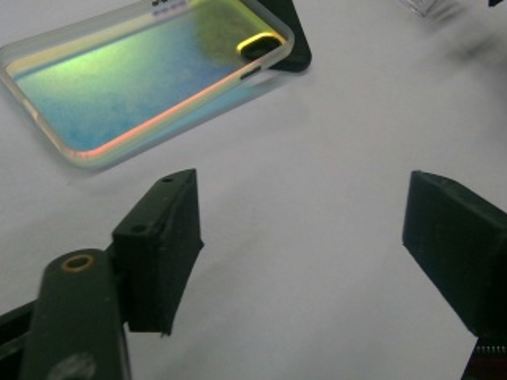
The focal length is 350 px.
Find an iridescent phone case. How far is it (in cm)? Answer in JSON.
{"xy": [108, 76], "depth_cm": 18.4}
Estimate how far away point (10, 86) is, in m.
0.163
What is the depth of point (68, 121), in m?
0.164
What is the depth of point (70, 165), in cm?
15.4
